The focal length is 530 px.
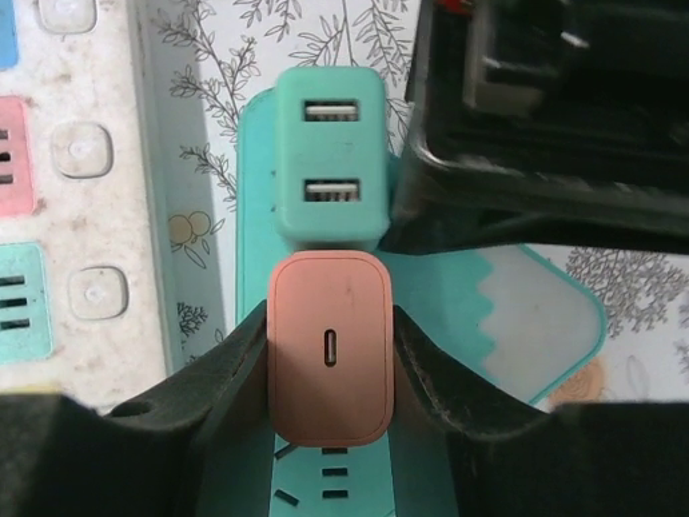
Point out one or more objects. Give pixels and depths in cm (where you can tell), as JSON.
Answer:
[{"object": "teal plastic socket strip", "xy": [504, 283]}, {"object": "teal two-port USB charger block", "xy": [330, 156], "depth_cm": 11.3}, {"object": "salmon-pink rounded plastic plug", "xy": [330, 390], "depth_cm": 11.4}, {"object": "white power strip", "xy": [83, 197], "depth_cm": 15.2}]

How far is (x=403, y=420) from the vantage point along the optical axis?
11.1 cm

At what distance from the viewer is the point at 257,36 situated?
189 millimetres

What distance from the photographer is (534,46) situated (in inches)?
2.75

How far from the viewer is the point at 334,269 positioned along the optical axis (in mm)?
115

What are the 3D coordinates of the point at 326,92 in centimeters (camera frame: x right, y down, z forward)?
(-0.4, -3.6, 11.4)

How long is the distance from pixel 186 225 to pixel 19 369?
69mm

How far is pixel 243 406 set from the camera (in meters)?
0.09

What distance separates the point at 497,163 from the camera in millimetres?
77

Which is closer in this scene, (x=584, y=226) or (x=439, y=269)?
(x=584, y=226)

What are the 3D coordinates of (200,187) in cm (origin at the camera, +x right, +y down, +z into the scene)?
(-5.2, -2.5, 18.8)

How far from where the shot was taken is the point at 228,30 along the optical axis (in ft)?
0.61

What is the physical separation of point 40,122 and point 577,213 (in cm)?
14.4

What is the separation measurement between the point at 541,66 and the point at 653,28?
0.01 metres

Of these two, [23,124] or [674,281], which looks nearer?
[23,124]

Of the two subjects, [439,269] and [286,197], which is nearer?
[286,197]

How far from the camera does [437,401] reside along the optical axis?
81mm
